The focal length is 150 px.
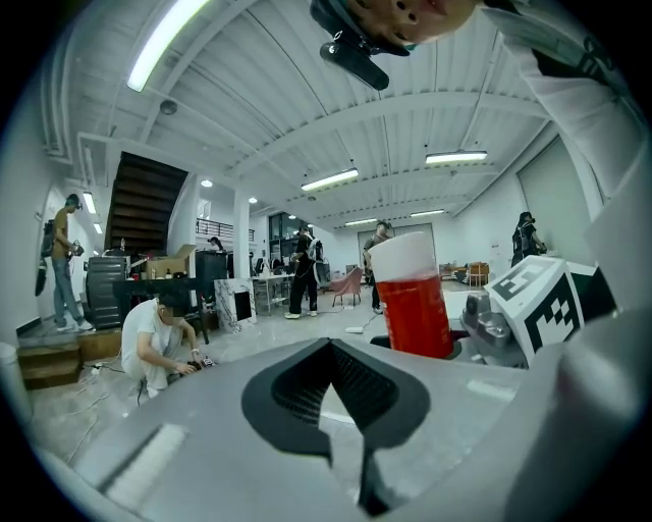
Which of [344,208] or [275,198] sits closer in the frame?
[275,198]

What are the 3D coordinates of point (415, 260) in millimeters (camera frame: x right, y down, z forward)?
(71, -1, 115)

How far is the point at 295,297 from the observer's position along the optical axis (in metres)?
2.575

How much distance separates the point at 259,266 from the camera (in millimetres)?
3321

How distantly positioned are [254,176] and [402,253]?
348.0 cm

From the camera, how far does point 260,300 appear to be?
11.282 ft

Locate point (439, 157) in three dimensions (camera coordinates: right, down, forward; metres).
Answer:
(1.837, -1.694, 1.900)

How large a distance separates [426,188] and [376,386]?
4.721 metres

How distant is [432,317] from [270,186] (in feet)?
12.532

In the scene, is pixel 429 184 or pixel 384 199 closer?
pixel 429 184

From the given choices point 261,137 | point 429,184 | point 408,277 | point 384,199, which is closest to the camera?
point 408,277

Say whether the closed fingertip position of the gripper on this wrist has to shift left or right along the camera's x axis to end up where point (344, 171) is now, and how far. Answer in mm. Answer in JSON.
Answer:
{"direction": "right", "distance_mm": 308}

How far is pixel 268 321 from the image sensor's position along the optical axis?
7.814ft

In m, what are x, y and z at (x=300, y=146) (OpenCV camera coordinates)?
(-0.428, -1.848, 2.125)

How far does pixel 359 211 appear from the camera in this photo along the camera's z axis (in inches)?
181.66

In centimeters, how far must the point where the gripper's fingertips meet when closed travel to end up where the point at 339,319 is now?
246.4

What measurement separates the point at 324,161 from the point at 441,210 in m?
4.047

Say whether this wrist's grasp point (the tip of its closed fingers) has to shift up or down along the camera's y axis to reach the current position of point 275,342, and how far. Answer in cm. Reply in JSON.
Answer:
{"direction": "down", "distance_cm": 91.1}

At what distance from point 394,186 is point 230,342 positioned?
14.606 feet

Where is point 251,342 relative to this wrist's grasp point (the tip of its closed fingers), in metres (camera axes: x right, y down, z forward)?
(-0.924, 0.927, 1.531)

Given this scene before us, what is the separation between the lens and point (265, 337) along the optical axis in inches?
69.81

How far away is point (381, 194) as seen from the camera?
388.0cm

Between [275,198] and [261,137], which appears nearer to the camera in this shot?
[261,137]

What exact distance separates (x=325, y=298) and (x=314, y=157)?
336.1 cm

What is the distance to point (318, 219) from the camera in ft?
15.064

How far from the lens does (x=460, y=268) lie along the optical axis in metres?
4.198

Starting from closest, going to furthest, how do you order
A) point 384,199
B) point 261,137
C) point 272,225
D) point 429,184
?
point 261,137 → point 429,184 → point 384,199 → point 272,225
